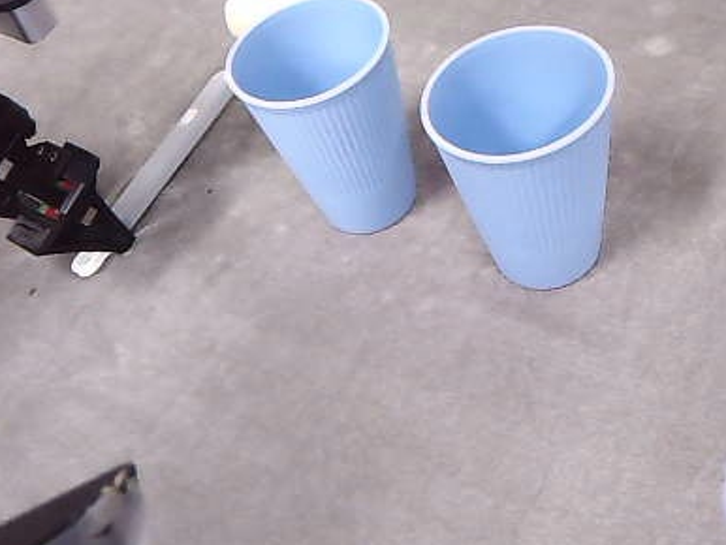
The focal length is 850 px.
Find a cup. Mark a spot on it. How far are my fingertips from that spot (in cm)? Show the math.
Where the fingertips would meet: at (444, 489), depth ≈ 13.4 cm
Cup: at (516, 108), depth ≈ 40.5 cm
Forward = object depth - fingertip depth = 40.5 - 13.4 = 27.1 cm
Right of the fingertips ≈ 3.4 cm
Down from the fingertips ≈ -13.0 cm
Distance = sqrt(forward^2 + right^2 + down^2) = sqrt(27.1^2 + 3.4^2 + (-13.0)^2) = 30.2 cm
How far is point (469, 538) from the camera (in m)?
0.366
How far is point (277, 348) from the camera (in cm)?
44.7
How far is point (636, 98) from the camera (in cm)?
48.5
